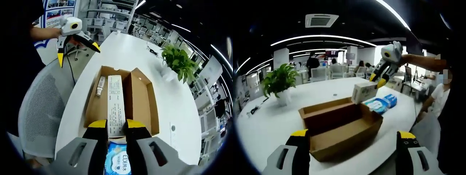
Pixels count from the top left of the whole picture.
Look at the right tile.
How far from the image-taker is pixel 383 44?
4064 millimetres

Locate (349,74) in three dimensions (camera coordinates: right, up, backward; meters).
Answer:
(-0.186, 0.952, -3.305)

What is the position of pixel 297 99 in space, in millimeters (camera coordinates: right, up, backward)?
(-485, -36, -547)

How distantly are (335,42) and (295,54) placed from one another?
11.615 ft

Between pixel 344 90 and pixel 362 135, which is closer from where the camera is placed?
pixel 362 135

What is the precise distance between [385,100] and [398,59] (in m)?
0.348

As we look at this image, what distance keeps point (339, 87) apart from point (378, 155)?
30.08 inches

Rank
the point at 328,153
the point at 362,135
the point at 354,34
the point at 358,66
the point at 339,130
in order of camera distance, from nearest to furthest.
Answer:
the point at 328,153 < the point at 362,135 < the point at 339,130 < the point at 358,66 < the point at 354,34

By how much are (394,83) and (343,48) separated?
4876 mm

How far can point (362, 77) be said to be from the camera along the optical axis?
3266mm

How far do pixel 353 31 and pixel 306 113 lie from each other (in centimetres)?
438.1

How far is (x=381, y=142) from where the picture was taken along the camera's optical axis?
269mm

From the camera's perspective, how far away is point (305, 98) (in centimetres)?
58.2

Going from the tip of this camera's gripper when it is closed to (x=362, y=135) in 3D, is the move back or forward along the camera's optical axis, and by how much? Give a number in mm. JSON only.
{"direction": "forward", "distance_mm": 114}

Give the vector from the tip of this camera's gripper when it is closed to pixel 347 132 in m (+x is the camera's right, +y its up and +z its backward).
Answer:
(-0.026, -0.114, -0.192)

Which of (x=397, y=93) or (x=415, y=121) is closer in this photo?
(x=415, y=121)

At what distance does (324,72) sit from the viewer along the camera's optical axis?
2.009 meters

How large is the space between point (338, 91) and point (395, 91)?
653 mm

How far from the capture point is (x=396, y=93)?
0.793m

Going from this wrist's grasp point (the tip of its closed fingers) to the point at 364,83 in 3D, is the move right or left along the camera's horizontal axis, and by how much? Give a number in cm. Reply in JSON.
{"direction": "right", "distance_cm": 4.1}

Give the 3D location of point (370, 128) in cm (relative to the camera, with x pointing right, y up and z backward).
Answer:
(6.4, -12.0, -25.8)

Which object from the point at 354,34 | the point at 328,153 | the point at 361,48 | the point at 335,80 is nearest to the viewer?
the point at 328,153

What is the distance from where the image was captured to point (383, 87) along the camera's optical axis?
95.8cm

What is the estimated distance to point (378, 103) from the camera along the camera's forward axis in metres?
0.490

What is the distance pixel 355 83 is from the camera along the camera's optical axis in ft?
3.404

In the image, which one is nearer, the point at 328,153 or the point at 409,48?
the point at 328,153

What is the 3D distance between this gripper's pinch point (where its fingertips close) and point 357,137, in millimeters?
135
